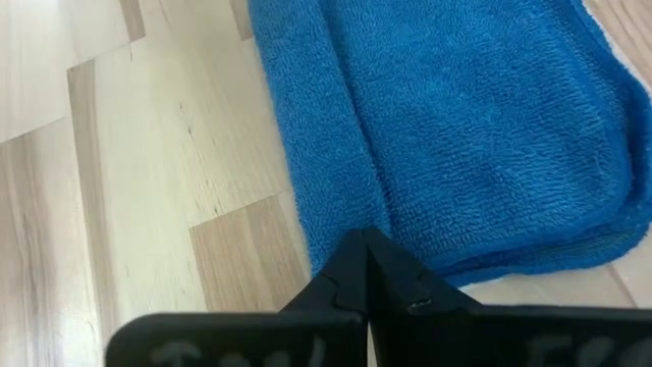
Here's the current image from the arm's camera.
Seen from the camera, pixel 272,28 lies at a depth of 13.4 cm.
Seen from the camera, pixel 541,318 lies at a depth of 3.5 cm.
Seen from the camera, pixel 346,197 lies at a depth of 11.1 cm.
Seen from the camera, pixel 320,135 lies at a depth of 11.9 cm.
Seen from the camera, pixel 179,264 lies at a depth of 12.0 cm.
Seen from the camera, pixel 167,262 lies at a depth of 12.1 cm.
